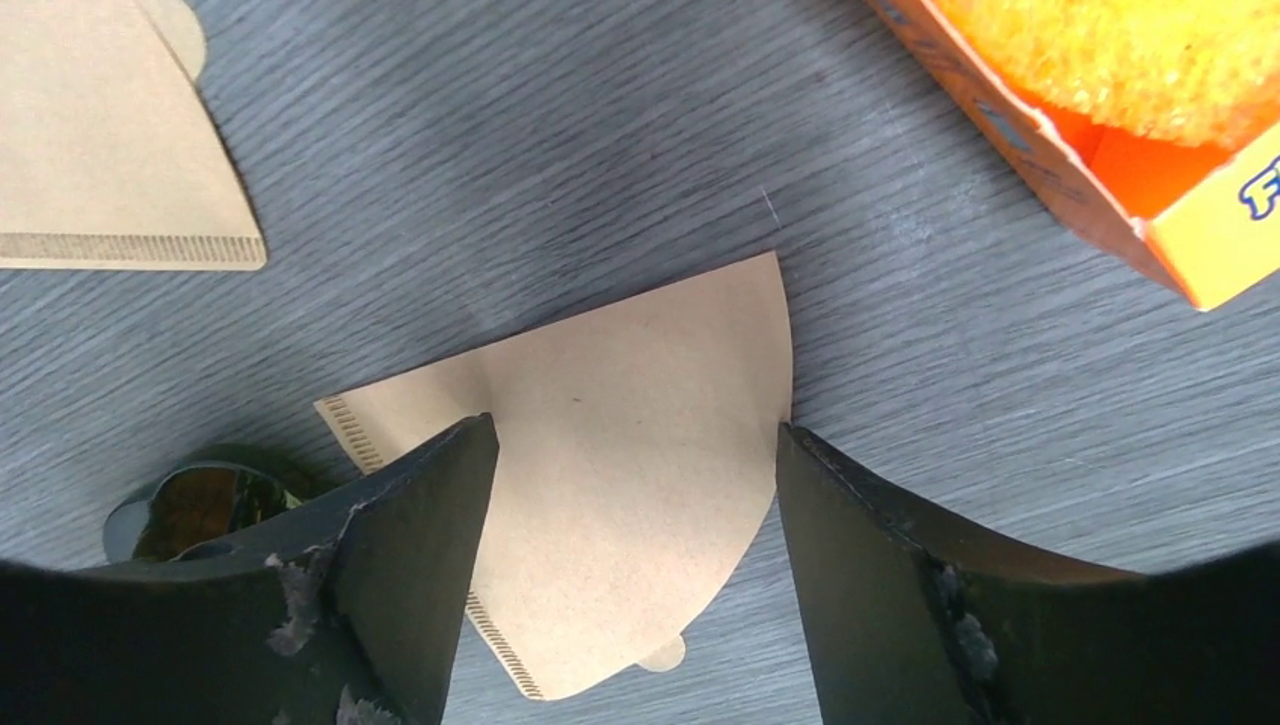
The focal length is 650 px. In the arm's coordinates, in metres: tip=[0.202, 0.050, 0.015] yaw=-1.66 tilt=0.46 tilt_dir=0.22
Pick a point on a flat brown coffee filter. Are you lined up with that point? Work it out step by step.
Flat brown coffee filter: at (604, 378)
Where the gripper would land: (635, 424)
Error right in the image ≈ -0.007 m
Error up in the image ≈ 0.012 m
Image right, in the arm's axes = (cos(yaw), sin(yaw)) = (cos(-1.66), sin(-1.66)) = (-0.089, -0.996)
Image up, in the arm's axes = (-sin(yaw), cos(yaw)) = (0.996, -0.089)
Move = error right × image right + error up × image up = -0.007 × (-0.089, -0.996) + 0.012 × (0.996, -0.089) = (0.013, 0.006) m
Goal = tip + move = (0.202, 0.050) + (0.013, 0.006) = (0.215, 0.056) m
Length of the move = √(0.013² + 0.006²) = 0.014 m
Lined up (within 0.02 m)? 0.014 < 0.02, so yes
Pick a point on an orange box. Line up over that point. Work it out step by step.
Orange box: at (1117, 136)
Where the gripper would land: (635, 424)
Error right in the image ≈ 0.068 m
Error up in the image ≈ 0.071 m
Image right, in the arm's axes = (cos(yaw), sin(yaw)) = (cos(-1.66), sin(-1.66)) = (-0.089, -0.996)
Image up, in the arm's axes = (-sin(yaw), cos(yaw)) = (0.996, -0.089)
Move = error right × image right + error up × image up = 0.068 × (-0.089, -0.996) + 0.071 × (0.996, -0.089) = (0.065, -0.074) m
Goal = tip + move = (0.202, 0.050) + (0.065, -0.074) = (0.267, -0.024) m
Length of the move = √(0.065² + (-0.074)²) = 0.098 m
Lined up already (within 0.02 m)? 0.098 ≥ 0.02, so no
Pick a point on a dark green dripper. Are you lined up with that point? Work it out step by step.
Dark green dripper: at (196, 506)
Where the gripper would land: (635, 424)
Error right in the image ≈ -0.106 m
Error up in the image ≈ -0.020 m
Image right, in the arm's axes = (cos(yaw), sin(yaw)) = (cos(-1.66), sin(-1.66)) = (-0.089, -0.996)
Image up, in the arm's axes = (-sin(yaw), cos(yaw)) = (0.996, -0.089)
Move = error right × image right + error up × image up = -0.106 × (-0.089, -0.996) + (-0.020) × (0.996, -0.089) = (-0.010, 0.107) m
Goal = tip + move = (0.202, 0.050) + (-0.010, 0.107) = (0.192, 0.157) m
Length of the move = √((-0.010)² + 0.107²) = 0.107 m
Lined up (within 0.02 m)? 0.107 ≥ 0.02, so no
